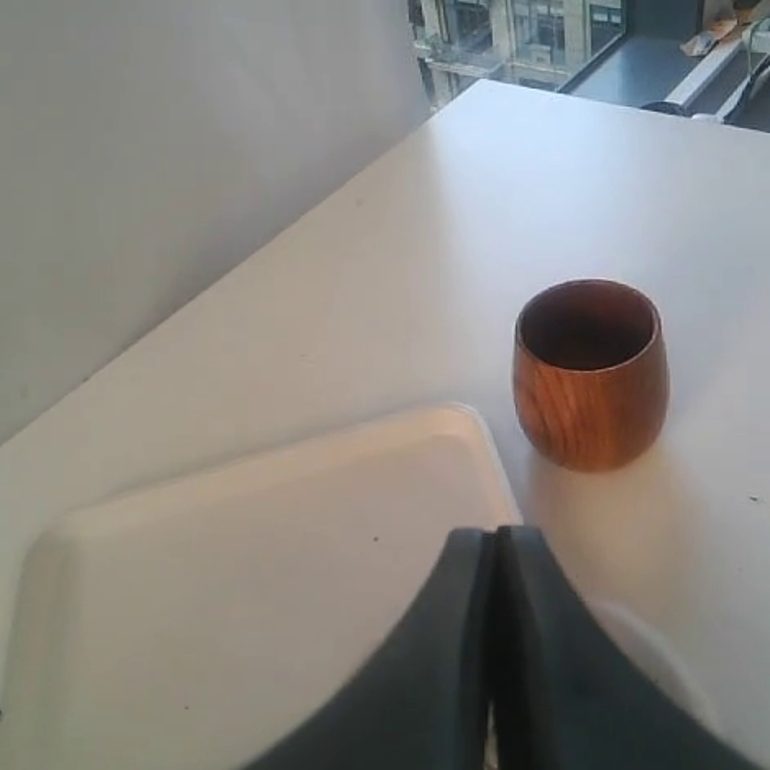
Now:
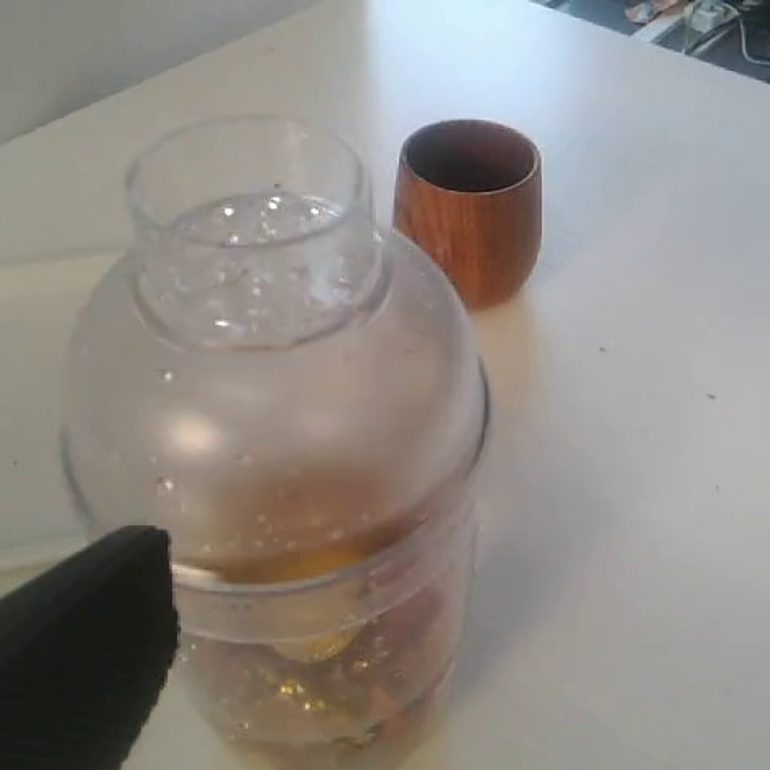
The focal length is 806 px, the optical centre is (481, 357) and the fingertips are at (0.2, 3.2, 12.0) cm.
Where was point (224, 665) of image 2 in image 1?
out of view
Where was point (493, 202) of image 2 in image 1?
[620, 375]
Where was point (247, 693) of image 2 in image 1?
out of view
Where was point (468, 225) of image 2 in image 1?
[596, 401]
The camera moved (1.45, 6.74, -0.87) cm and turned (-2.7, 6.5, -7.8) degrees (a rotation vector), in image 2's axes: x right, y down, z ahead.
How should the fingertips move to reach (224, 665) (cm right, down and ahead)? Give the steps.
Match in image 1: out of view, so can't triangulate
Depth ≈ 23.3 cm
Right of the camera = (x - centre x) · depth / focal length = (224 - 481) · 23.3 / 806 = -7.4 cm
Down from the camera = (y - centre y) · depth / focal length = (665 - 357) · 23.3 / 806 = 8.9 cm
From the fingertips = (right, down, depth) - fingertips = (-7.4, 8.9, 23.3) - (0.2, 3.2, 12.0) = (-7.6, 5.7, 11.3) cm
Between the fingers? no
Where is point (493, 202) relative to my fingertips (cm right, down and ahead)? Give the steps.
Match in image 1: (620, 375)
Lens distortion: small
With the camera's turn undone = (620, 375) rotated by (2.7, -6.5, 7.8) degrees = (526, 349)
Disparity in y = 349 - 202 = 147 px
Pixels from centre = 349 - 357 = -8 px
Depth = (focal length · move down - pixels from centre · move ahead) / disparity = (806 · 6.74 - (-8) · (-0.87)) / 147 = (5432.44 - 6.96) / 147 = 5425.48 / 147 = 36.9 cm
Right of the camera = (x - centre x) · depth / focal length = (493 - 481) · 36.9 / 806 = 0.5 cm
Down from the camera = (y - centre y) · depth / focal length = (202 - 357) · 36.9 / 806 = -7.1 cm
From the fingertips = (right, down, depth) - fingertips = (0.5, -7.1, 36.9) - (0.2, 3.2, 12.0) = (0.3, -10.3, 24.9) cm
Between the fingers? no
